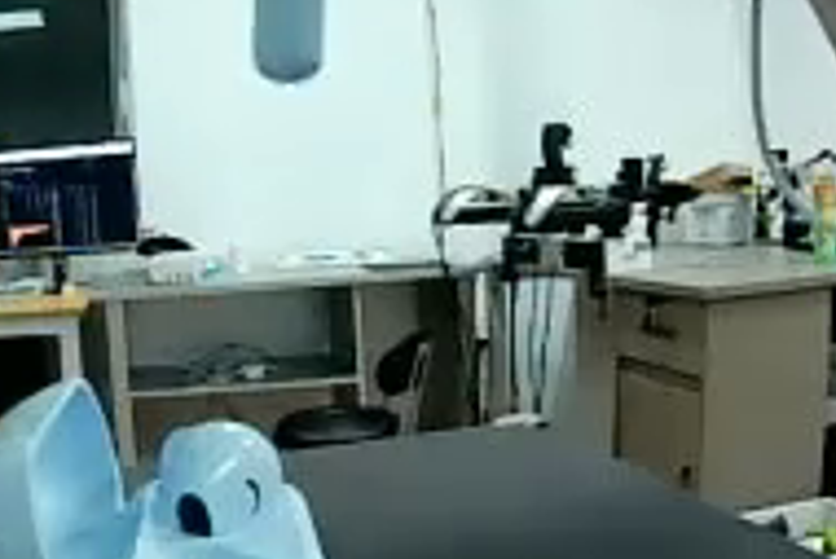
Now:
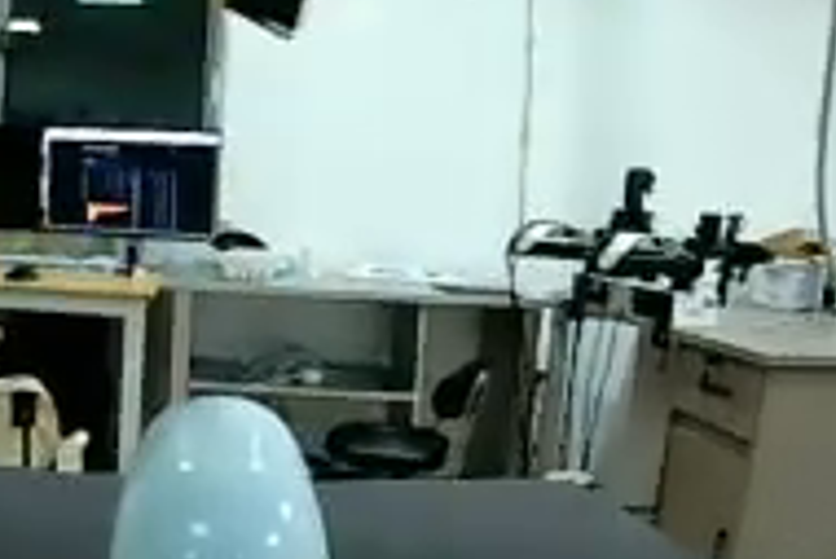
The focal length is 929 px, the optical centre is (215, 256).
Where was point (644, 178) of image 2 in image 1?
[560, 132]
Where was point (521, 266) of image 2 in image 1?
[448, 235]
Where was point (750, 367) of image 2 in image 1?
[691, 303]
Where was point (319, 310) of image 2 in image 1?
[252, 304]
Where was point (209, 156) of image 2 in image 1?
[124, 164]
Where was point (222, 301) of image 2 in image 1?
[153, 307]
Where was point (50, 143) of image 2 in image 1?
out of view
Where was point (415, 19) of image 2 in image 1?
hidden
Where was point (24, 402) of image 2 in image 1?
out of view
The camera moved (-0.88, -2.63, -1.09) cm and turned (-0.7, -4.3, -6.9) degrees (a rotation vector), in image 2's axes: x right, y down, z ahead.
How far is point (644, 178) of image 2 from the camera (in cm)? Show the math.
Match in image 1: (560, 132)
Lens distortion: too large to triangulate
Depth by eye ≈ 220.6 cm
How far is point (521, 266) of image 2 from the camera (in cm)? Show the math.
Match in image 1: (448, 235)
Lens distortion: too large to triangulate
Depth by eye ≈ 268.2 cm
